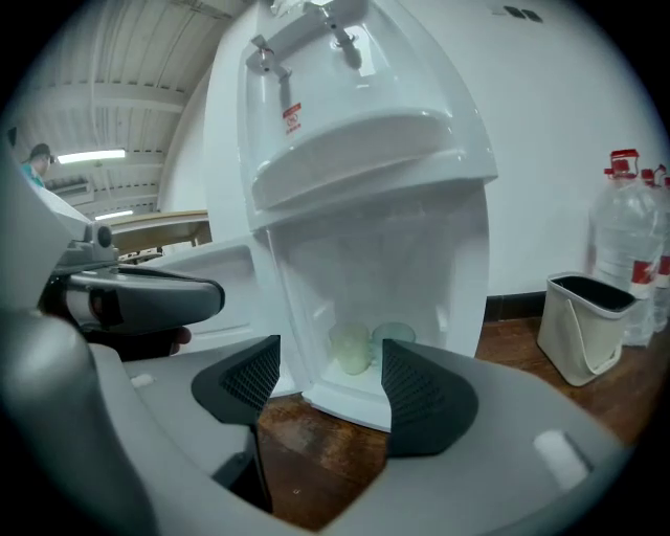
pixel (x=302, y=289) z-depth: 27 cm
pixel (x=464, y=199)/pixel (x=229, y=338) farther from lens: pixel (x=229, y=338)
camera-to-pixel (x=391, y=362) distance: 8 cm
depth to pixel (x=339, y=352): 28 cm
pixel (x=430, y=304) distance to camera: 31 cm
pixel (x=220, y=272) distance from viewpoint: 25 cm
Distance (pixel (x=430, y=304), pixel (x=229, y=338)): 43 cm
